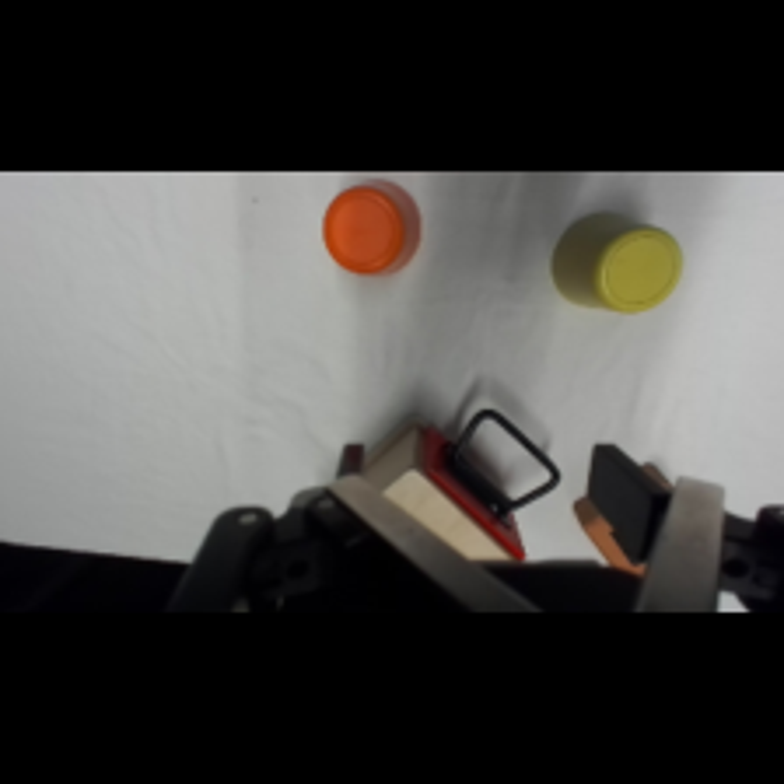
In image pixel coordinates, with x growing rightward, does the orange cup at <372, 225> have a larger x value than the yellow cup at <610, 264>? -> No.
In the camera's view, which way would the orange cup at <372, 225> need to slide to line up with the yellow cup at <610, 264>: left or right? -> Right.
